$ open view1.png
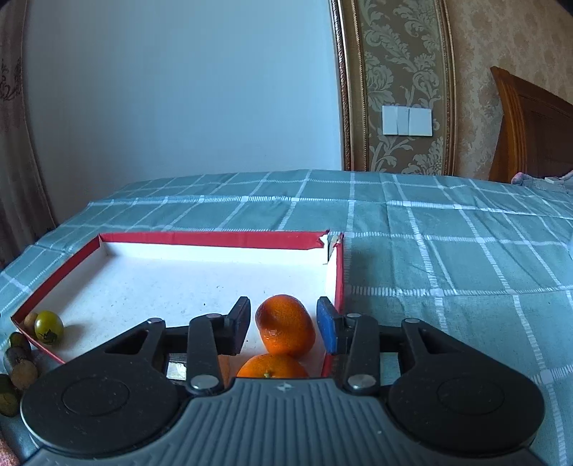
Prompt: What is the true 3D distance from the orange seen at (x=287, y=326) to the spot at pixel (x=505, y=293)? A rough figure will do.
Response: 22 centimeters

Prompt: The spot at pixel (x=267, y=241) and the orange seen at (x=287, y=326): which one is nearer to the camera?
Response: The orange seen at (x=287, y=326)

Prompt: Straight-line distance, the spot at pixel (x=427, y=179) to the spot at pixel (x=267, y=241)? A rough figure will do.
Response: 39 centimeters

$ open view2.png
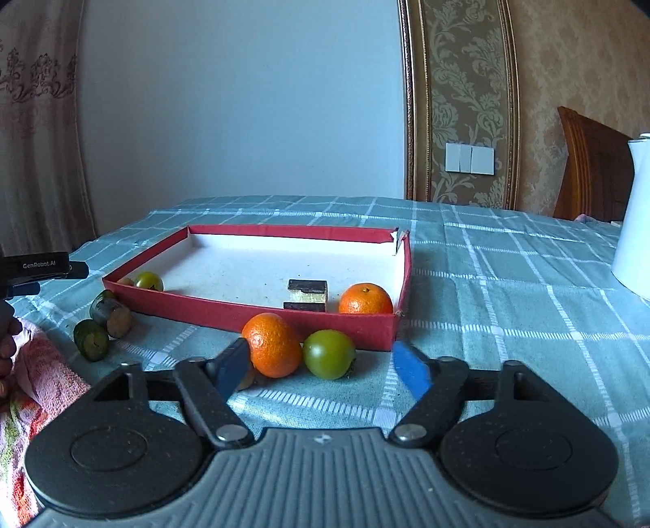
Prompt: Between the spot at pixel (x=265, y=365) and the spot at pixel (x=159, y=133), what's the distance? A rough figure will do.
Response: 104 centimeters

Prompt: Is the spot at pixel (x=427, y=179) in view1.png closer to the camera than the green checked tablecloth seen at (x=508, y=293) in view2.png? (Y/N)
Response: N

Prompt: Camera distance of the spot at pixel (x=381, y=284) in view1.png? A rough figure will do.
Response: 24 centimeters

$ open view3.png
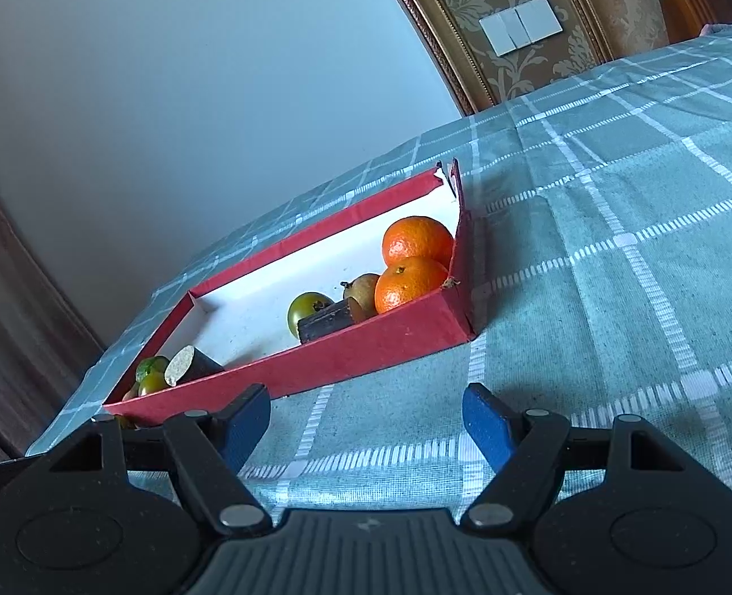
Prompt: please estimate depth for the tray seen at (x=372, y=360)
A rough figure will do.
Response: 22 centimeters

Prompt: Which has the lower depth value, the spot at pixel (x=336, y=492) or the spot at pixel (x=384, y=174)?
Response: The spot at pixel (x=336, y=492)

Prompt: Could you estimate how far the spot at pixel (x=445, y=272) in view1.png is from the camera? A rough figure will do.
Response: 24 centimeters

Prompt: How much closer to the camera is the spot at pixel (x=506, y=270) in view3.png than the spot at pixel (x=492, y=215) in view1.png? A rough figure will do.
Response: 9 centimeters

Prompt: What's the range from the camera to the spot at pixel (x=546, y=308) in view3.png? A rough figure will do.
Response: 19 centimeters

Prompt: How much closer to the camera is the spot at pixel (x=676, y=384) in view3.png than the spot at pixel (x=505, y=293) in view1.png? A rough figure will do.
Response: 7 centimeters

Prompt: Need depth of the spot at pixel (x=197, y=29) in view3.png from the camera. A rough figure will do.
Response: 77 centimeters

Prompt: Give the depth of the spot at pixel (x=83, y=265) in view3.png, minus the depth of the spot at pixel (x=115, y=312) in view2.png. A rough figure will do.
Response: 81 centimeters

